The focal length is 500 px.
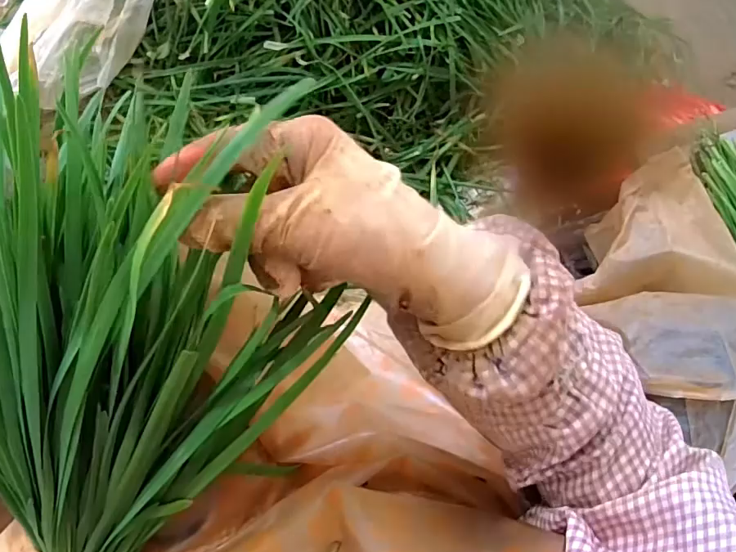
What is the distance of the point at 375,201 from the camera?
0.20 meters

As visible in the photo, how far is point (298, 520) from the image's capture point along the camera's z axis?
0.26 meters

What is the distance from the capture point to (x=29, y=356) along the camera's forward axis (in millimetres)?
188

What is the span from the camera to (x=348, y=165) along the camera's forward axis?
0.20 meters

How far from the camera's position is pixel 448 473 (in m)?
0.33

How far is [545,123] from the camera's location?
75.4cm

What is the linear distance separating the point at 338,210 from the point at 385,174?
1.15 inches

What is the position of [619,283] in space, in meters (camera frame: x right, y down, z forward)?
(0.232, -0.003, 0.413)

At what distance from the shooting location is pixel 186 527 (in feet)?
0.85

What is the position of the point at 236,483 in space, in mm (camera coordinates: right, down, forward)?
(-77, 129, 284)

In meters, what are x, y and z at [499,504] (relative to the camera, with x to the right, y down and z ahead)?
(0.101, 0.149, 0.318)

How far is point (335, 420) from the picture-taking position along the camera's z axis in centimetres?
36.7

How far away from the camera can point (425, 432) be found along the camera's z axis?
38.3cm
